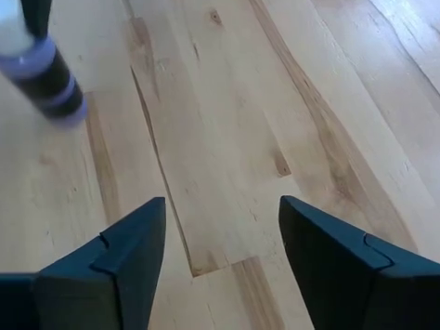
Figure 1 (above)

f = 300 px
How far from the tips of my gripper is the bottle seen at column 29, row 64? Around 12.5 centimetres
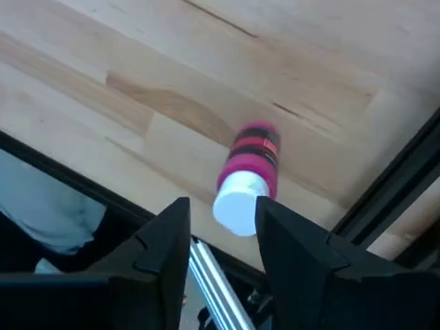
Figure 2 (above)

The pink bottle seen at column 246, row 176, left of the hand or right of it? Right
